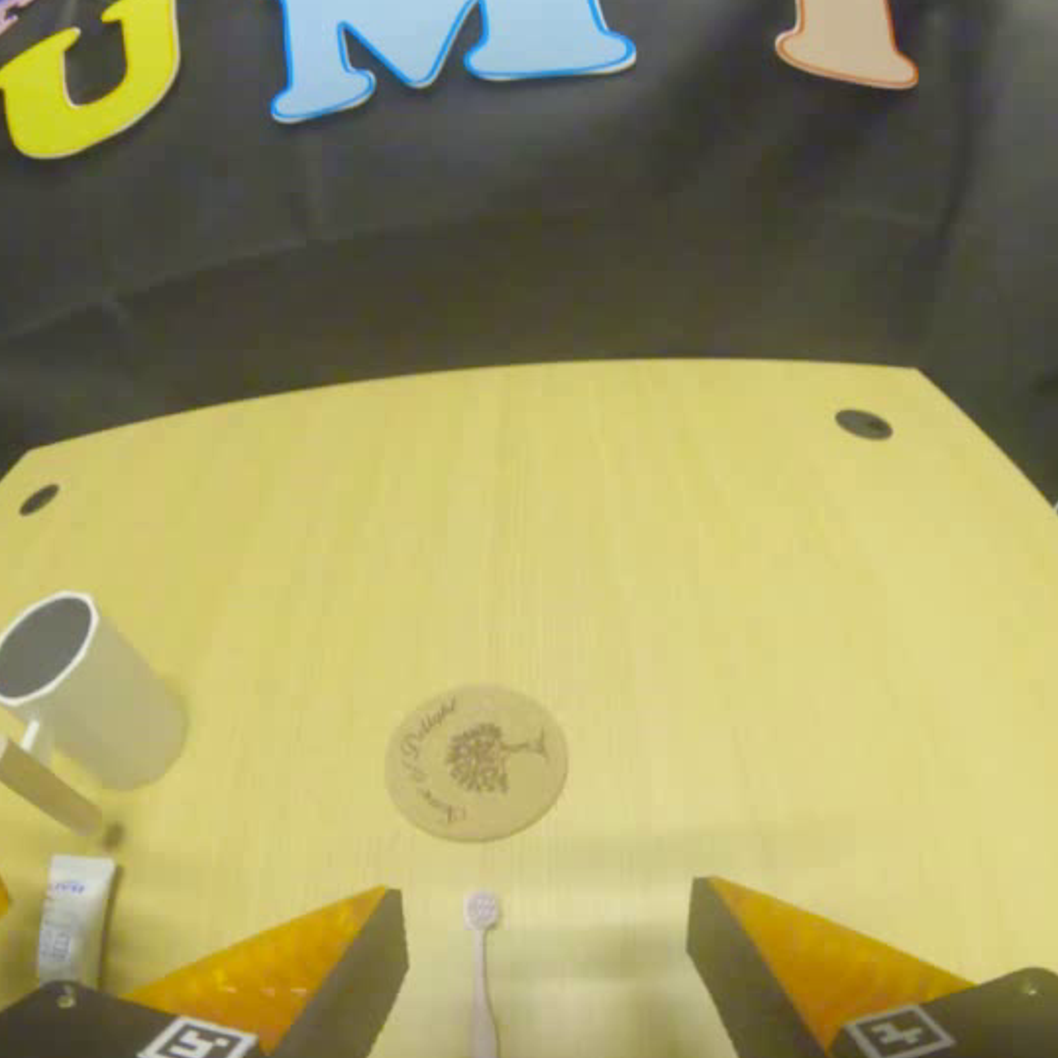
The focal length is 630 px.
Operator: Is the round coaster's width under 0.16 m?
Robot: yes
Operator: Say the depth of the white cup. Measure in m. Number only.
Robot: 0.28
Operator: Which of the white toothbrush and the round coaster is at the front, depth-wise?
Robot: white toothbrush
